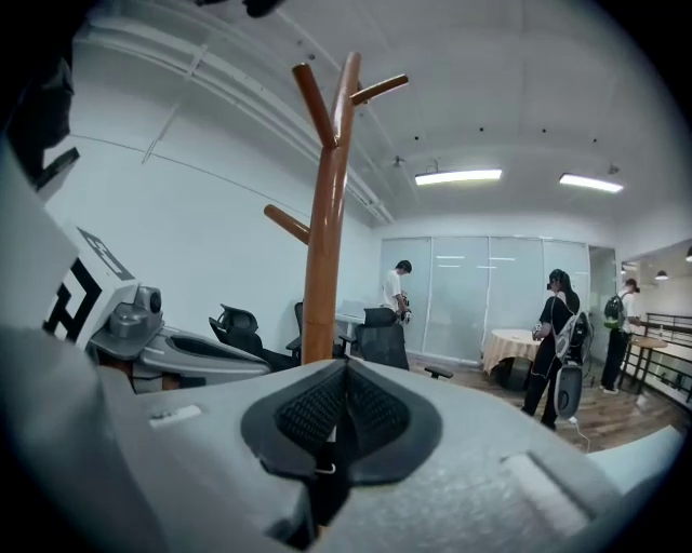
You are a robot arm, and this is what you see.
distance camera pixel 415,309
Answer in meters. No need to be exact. About 3.1 metres.
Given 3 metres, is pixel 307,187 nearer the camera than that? Yes.
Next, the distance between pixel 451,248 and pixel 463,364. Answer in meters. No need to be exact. About 2.2 metres.
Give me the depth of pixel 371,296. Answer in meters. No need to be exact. About 3.6 metres.
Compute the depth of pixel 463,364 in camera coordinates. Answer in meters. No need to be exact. About 2.4 metres.
